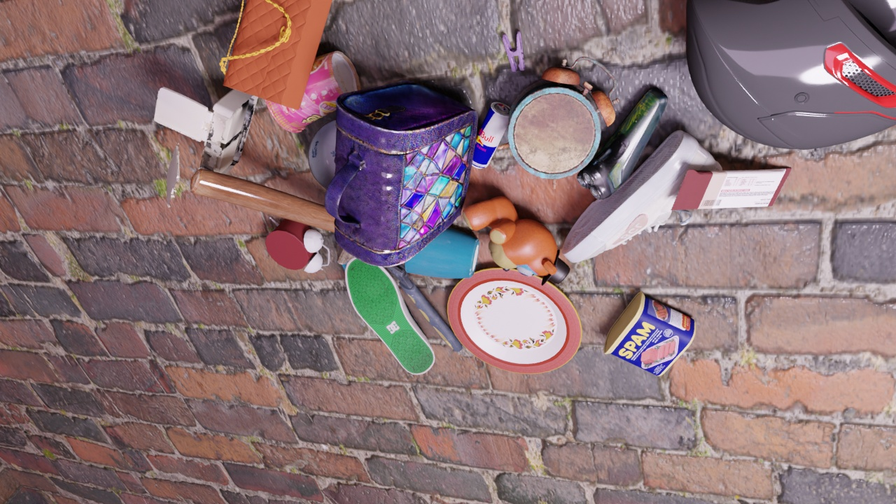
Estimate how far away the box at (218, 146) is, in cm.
95.3
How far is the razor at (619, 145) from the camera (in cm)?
81.0
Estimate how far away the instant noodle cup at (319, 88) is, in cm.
90.4
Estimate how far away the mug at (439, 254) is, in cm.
101.8
